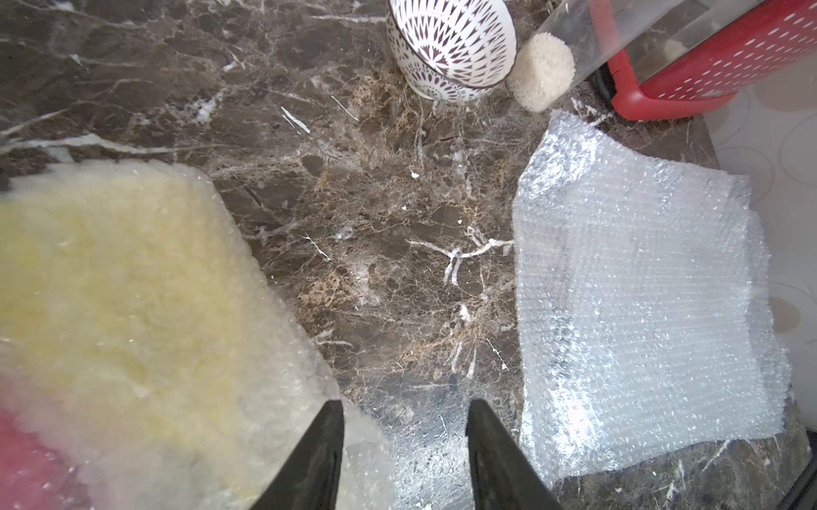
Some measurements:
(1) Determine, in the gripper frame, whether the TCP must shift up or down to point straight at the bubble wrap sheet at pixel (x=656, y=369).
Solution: Move down.
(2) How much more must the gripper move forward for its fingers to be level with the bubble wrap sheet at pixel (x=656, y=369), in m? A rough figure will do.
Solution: About 0.17 m.
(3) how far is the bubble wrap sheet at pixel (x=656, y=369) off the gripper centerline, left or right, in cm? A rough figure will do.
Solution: About 28 cm right.
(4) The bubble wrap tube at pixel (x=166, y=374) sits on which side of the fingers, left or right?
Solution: Left, I think.
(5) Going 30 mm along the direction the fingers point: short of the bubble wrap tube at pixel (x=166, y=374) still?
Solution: no
